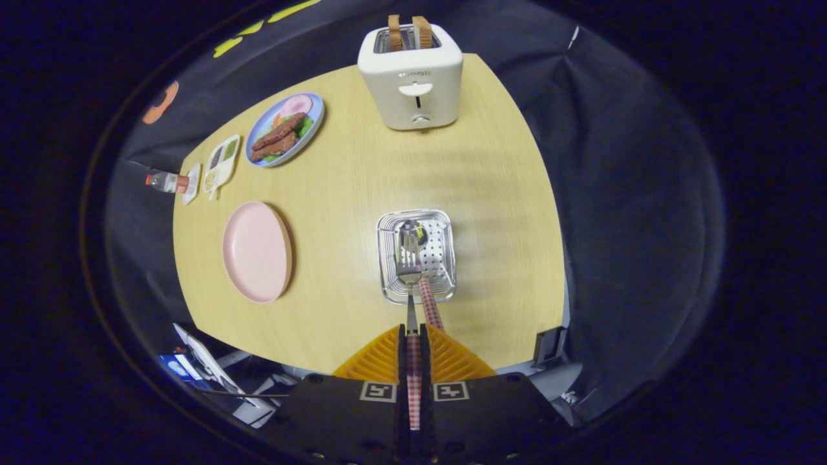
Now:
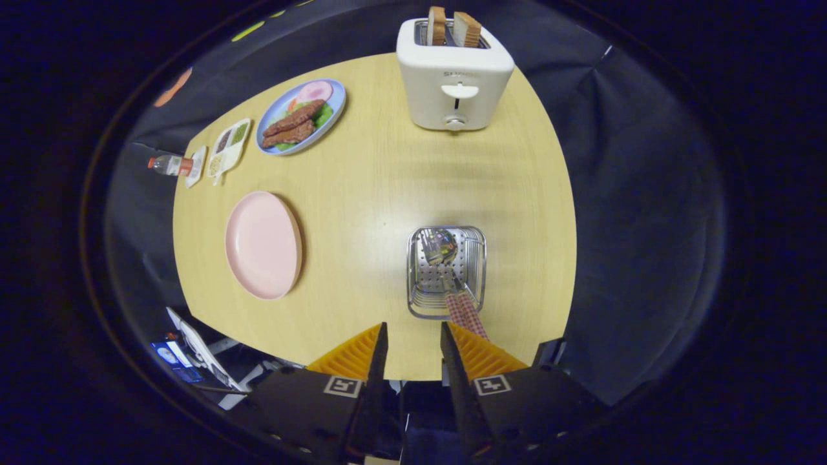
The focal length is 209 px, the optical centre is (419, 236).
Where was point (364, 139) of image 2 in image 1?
[343, 146]
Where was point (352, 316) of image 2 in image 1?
[342, 314]
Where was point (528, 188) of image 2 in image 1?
[503, 177]
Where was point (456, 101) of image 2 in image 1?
[416, 99]
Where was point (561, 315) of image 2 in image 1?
[555, 304]
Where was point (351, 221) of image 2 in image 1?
[334, 222]
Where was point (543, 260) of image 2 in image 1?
[527, 247]
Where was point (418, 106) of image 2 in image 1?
[385, 110]
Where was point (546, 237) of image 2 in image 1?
[528, 224]
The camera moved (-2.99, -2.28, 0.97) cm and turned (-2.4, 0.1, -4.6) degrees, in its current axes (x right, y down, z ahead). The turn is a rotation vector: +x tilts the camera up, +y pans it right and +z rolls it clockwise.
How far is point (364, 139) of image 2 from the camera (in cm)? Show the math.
Match in image 1: (343, 146)
Lens distortion: too large to triangulate
Depth ≈ 30.6 cm
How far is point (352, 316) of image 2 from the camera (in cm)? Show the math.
Match in image 1: (342, 314)
Lens distortion: too large to triangulate
Depth ≈ 30.5 cm
